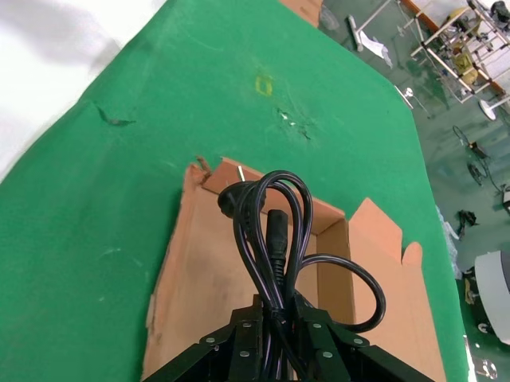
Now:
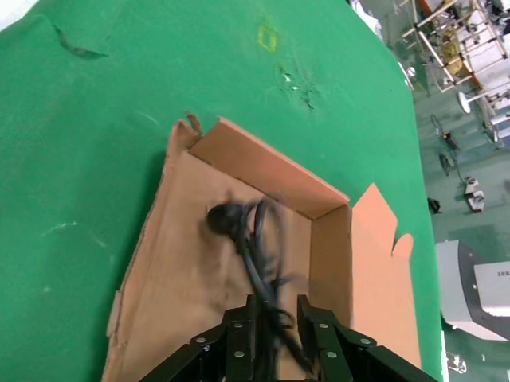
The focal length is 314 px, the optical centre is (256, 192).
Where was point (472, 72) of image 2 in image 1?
[490, 79]
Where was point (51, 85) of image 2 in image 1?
[96, 149]
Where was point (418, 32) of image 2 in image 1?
[427, 49]
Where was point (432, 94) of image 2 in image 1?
[451, 106]
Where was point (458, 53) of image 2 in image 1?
[471, 63]
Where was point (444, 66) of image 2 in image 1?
[458, 77]
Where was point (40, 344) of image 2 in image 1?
[99, 339]
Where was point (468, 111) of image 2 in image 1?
[493, 117]
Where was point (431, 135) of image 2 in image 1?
[458, 147]
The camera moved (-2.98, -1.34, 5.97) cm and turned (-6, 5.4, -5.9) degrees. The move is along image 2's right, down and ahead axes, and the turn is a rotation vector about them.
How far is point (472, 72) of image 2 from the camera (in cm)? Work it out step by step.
In image 1: (490, 79)
Lens distortion: small
Corrected for the turn = (490, 79) rotated by (6, -5.4, 5.9) degrees = (466, 72)
Shift in x = 466 - 472 = -6 px, too small to triangulate
Depth by eye ≈ 392.2 cm
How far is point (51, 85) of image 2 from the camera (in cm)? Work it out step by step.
In image 1: (96, 149)
Lens distortion: small
Corrected for the turn = (96, 149) rotated by (6, -5.4, 5.9) degrees = (60, 92)
Shift in x = 60 - 51 = 9 px, too small to triangulate
Depth by eye ≈ 22.8 cm
